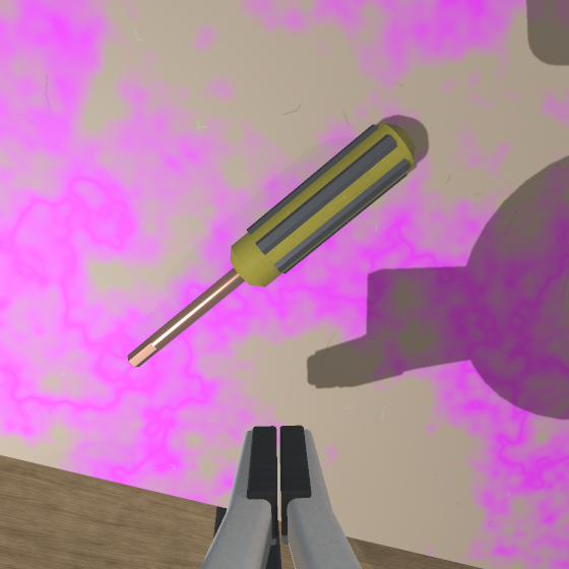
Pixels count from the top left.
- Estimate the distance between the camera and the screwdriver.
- 0.118 m
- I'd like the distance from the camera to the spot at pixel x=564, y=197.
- 0.139 m
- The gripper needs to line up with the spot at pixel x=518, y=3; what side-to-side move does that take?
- Right by 0.072 m
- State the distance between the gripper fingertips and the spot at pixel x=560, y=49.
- 0.146 m
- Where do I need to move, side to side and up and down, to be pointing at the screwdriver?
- Right by 0.007 m and up by 0.060 m
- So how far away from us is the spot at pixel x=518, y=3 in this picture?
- 0.123 m
